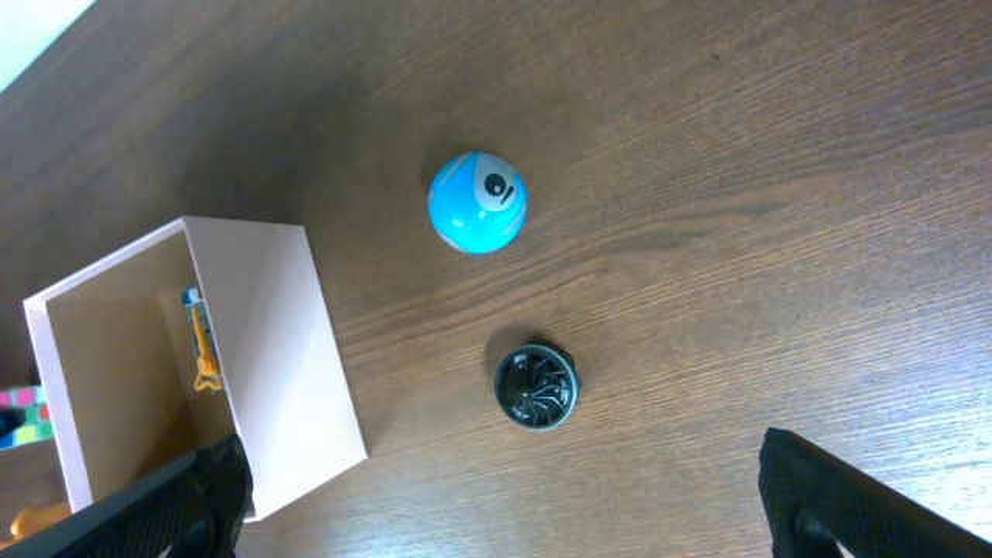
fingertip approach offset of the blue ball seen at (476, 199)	0.20 m
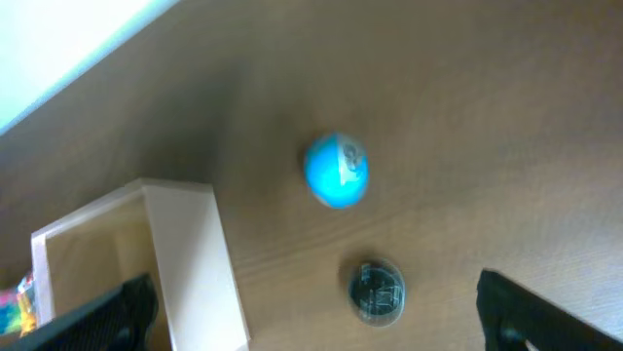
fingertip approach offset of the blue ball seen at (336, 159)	0.18 m
